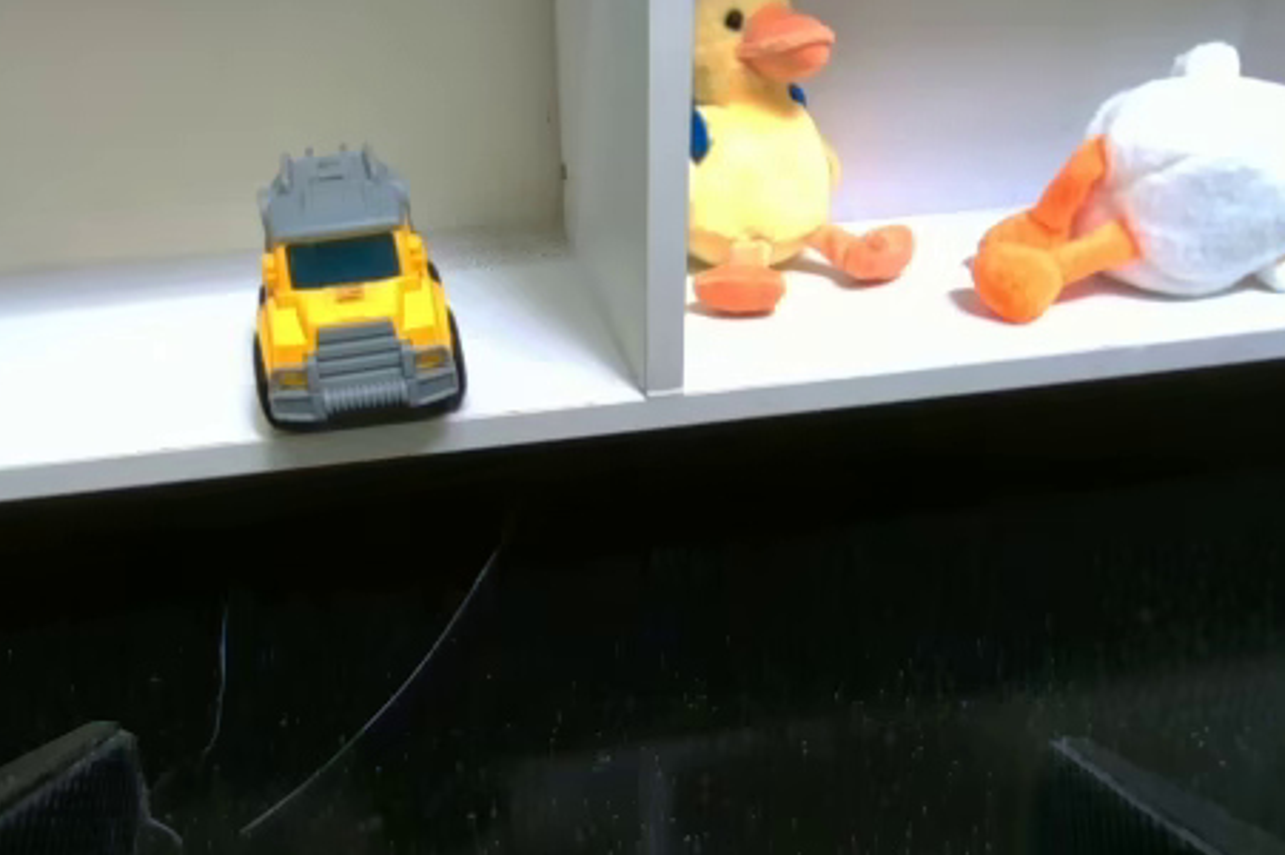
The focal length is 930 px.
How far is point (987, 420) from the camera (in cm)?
47.7
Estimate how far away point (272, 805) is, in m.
0.290
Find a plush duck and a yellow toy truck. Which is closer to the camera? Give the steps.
Plush duck: at (765, 163), depth ≈ 34.6 cm
Yellow toy truck: at (360, 357), depth ≈ 26.8 cm
Compare the depths: 26.8 < 34.6
Closer: yellow toy truck
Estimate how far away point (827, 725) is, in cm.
30.7
